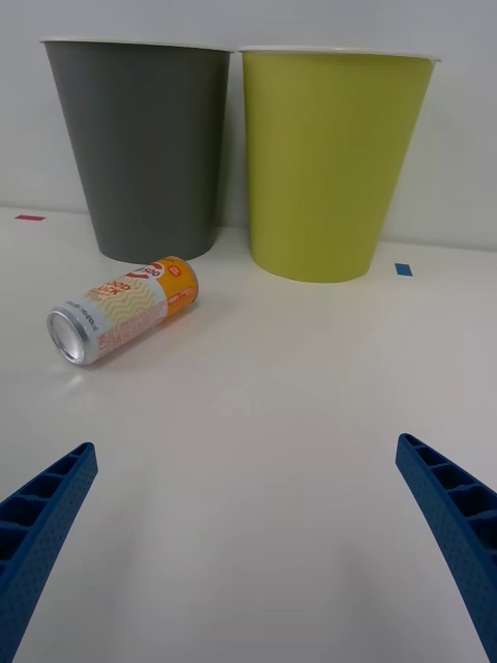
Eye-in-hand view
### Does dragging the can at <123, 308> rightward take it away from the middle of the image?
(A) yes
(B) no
B

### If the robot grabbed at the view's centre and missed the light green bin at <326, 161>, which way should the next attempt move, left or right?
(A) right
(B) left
A

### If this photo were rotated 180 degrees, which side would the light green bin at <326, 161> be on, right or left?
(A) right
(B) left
B

